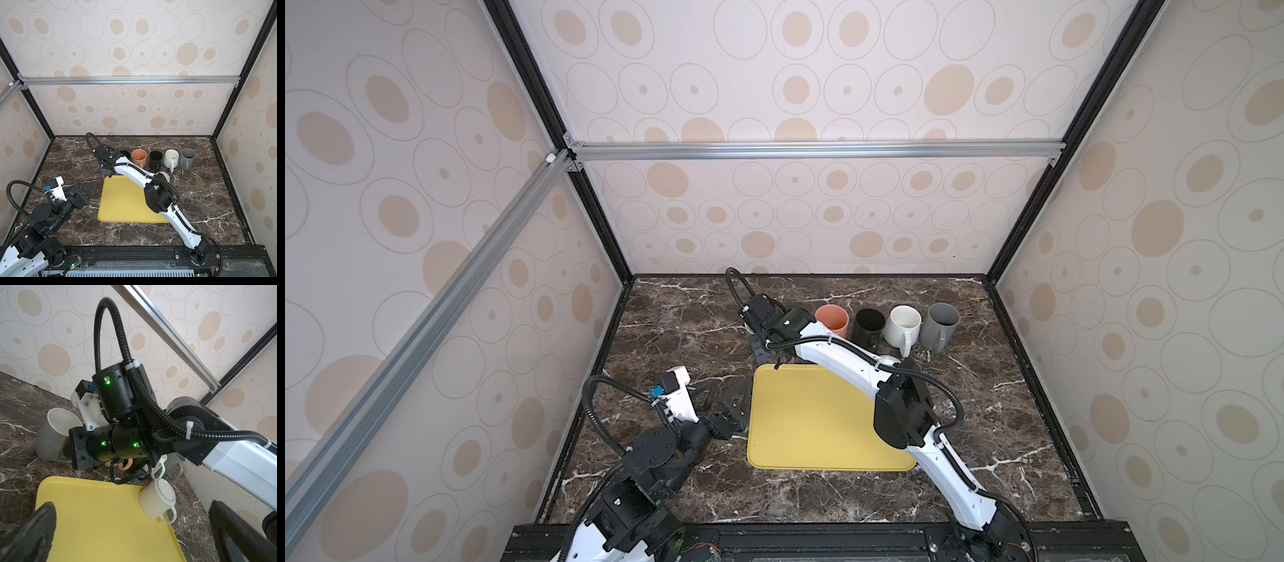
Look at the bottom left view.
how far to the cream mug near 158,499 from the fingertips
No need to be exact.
About 38 cm.

